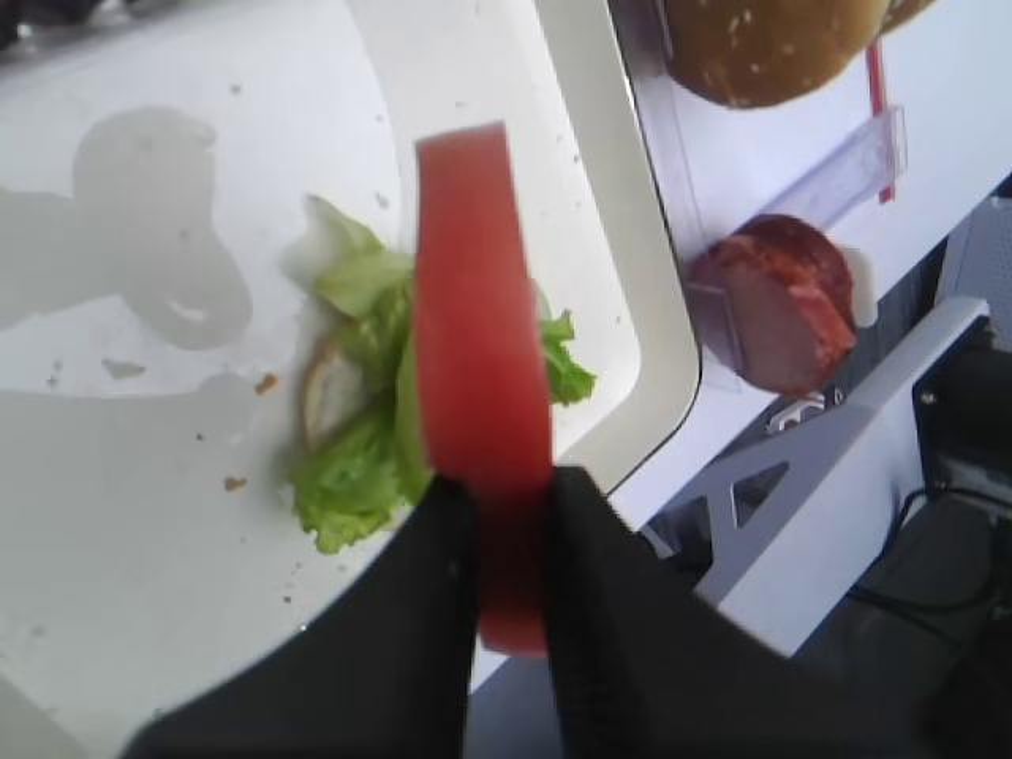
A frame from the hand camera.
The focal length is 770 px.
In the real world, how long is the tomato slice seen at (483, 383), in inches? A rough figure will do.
3 inches
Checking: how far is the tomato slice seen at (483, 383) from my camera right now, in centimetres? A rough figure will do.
10 centimetres
